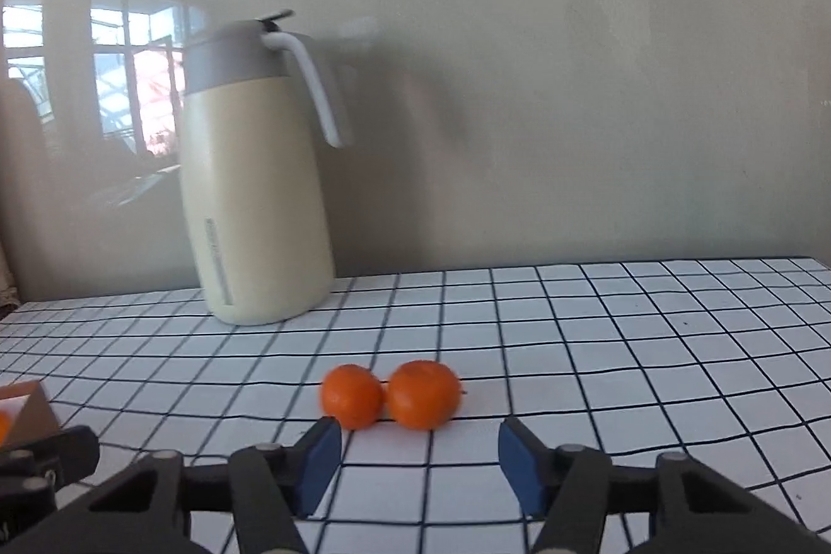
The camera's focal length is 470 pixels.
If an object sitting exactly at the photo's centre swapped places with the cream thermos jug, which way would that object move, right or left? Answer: left
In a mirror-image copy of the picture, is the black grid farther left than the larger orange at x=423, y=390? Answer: yes
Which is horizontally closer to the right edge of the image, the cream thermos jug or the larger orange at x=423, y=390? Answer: the larger orange
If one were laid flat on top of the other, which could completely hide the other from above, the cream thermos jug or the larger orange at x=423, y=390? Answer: the cream thermos jug
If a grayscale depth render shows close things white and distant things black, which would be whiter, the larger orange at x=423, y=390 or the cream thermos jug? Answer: the larger orange
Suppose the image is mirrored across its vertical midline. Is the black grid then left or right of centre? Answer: left
